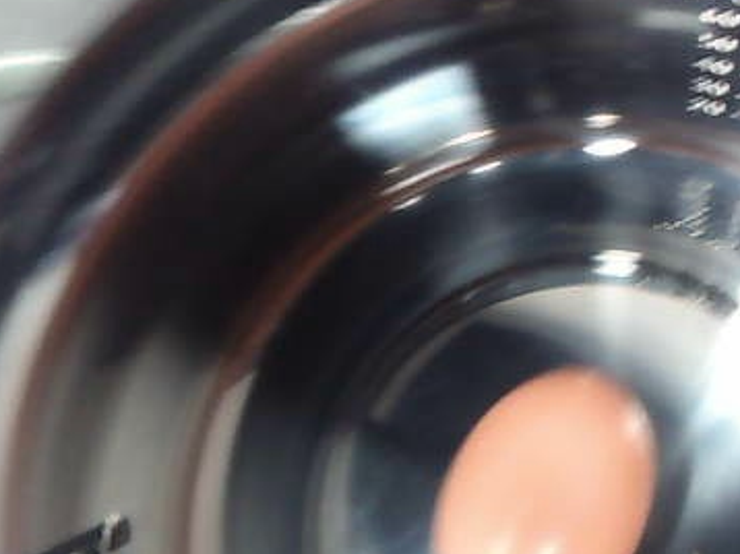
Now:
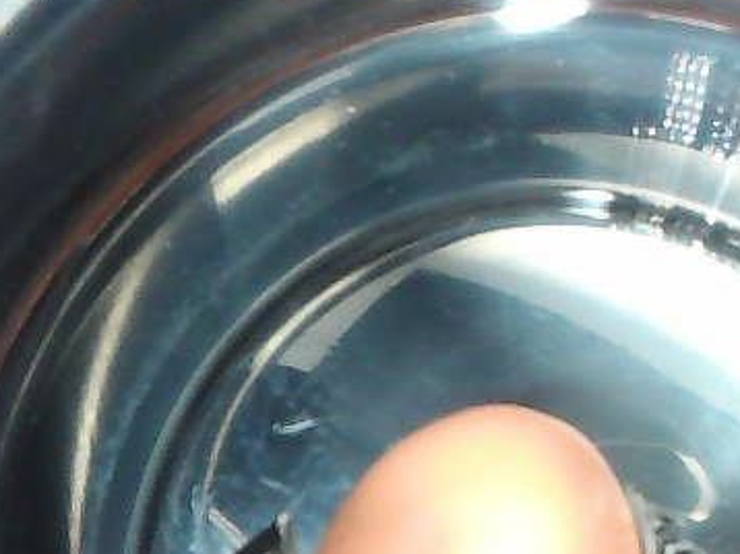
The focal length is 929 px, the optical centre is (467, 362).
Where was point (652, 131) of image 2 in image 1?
[672, 225]
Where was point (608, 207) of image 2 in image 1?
[635, 271]
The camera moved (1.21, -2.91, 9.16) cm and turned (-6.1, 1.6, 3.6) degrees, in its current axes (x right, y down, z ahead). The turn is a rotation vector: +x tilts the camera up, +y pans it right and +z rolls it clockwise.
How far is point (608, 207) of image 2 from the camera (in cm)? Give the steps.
In image 1: (635, 271)
Lens distortion: small
Without the rotation = (635, 271) rotated by (6.1, -1.6, -3.6) degrees = (602, 161)
Shift in y = 161 - 207 = -46 px
Pixels from centre = 161 - 362 = -201 px
Depth = (focal length * move down - pixels from centre * move ahead) / shift = (929 * (-2.91) - (-201) * 9.16) / (-46) = (-2703.39 - (-1841.16)) / (-46) = -862.23 / (-46) = 18.7 cm
